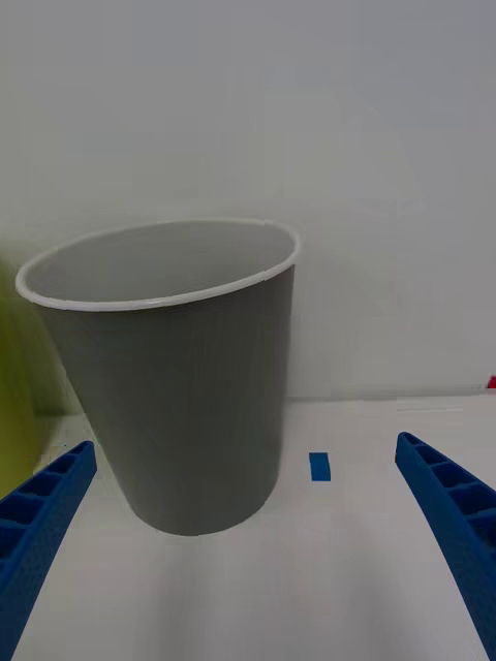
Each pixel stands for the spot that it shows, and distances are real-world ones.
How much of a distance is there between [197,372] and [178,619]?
18.5 centimetres

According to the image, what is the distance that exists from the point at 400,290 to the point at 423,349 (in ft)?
0.278

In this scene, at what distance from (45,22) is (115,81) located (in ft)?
0.201

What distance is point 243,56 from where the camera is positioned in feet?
1.076

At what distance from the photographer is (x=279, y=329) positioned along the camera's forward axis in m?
0.286

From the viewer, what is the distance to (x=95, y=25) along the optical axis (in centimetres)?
31.7

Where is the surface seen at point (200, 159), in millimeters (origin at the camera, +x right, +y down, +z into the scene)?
(-42, -157, 369)

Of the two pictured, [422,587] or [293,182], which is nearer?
[422,587]

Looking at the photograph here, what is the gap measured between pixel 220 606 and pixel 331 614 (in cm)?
7.9

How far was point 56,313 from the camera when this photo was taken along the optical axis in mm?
233

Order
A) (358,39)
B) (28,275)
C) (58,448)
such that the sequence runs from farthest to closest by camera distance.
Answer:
(58,448), (358,39), (28,275)

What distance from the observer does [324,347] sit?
471 mm

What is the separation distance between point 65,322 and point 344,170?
279mm

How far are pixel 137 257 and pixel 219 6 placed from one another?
215 millimetres

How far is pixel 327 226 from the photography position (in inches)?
15.74

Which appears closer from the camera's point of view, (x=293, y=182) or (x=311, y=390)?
(x=293, y=182)

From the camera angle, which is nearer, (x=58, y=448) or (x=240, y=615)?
(x=240, y=615)

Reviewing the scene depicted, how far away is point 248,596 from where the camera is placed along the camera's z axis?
0.298 metres

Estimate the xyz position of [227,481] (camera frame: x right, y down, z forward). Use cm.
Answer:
(-1.5, 11.9, 32.1)

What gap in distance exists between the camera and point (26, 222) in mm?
398

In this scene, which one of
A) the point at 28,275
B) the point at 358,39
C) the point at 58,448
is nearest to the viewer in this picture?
the point at 28,275

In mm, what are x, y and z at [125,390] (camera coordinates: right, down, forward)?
(-77, 38, 259)

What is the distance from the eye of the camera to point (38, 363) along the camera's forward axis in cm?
48.3
